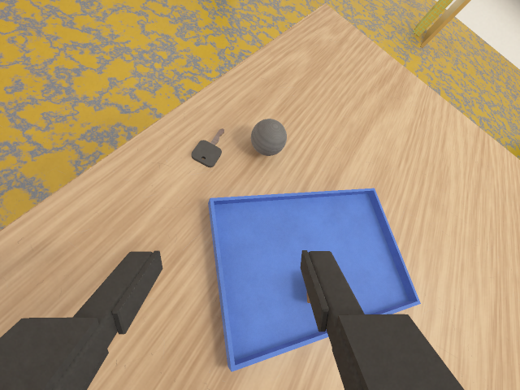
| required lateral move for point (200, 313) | left |
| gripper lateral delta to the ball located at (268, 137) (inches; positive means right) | +1 |
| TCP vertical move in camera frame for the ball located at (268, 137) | up |
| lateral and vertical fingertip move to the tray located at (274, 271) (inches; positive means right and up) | +1, -3 |
